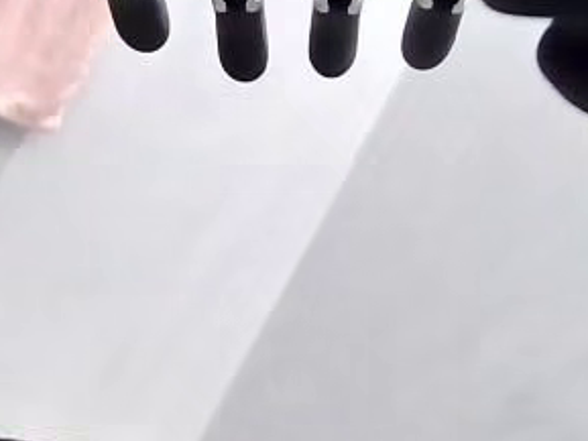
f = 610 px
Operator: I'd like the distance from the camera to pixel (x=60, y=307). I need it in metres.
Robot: 1.24 meters
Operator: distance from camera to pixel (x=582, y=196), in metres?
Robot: 1.00 meters
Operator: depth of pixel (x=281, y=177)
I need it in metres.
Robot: 1.36 meters
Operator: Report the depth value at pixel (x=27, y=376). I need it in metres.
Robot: 1.26 meters
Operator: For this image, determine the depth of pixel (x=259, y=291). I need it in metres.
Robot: 1.43 meters
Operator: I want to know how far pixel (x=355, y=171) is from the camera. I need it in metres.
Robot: 1.44 meters
